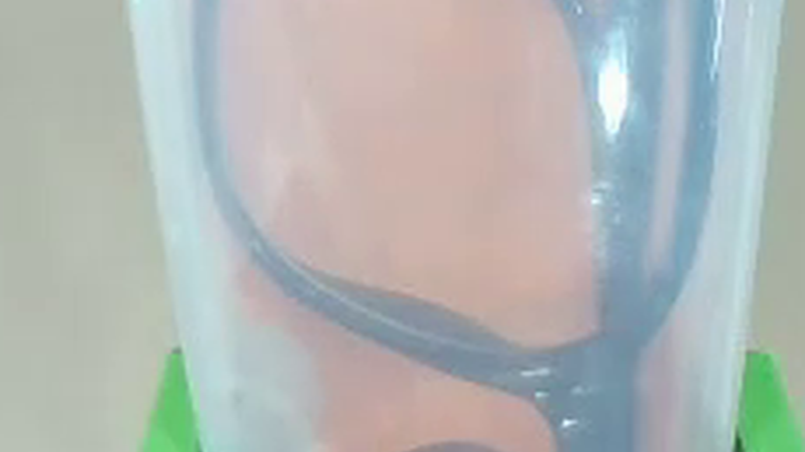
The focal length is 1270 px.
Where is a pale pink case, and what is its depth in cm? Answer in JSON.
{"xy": [460, 113], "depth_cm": 11.2}
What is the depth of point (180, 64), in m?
0.110
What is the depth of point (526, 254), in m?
0.116
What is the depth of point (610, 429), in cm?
12.2
